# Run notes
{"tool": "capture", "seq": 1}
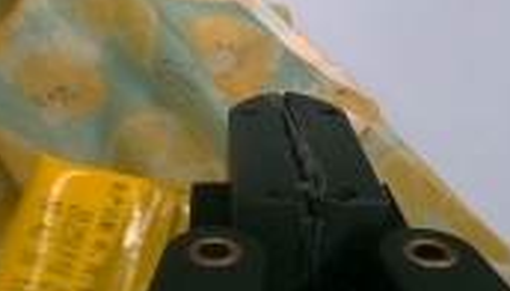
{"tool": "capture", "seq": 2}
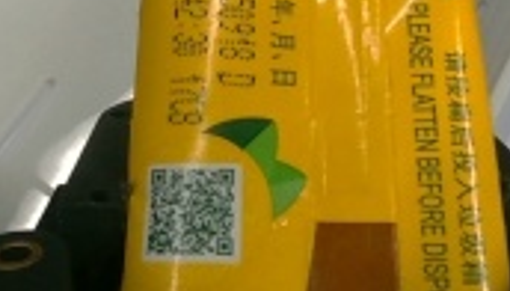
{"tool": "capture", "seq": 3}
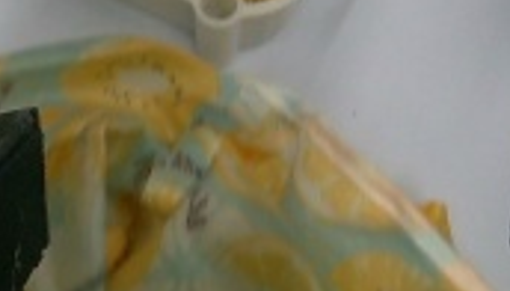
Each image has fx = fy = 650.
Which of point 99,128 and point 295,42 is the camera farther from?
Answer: point 295,42
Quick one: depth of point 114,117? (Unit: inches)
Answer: 6.8
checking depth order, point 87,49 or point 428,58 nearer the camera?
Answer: point 87,49
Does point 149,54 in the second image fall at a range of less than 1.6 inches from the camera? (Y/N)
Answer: N
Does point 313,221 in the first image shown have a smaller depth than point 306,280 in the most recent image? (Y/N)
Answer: Y
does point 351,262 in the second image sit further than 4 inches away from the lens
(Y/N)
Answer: N
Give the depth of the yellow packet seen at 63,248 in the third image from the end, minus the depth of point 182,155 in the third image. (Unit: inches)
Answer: -1.9
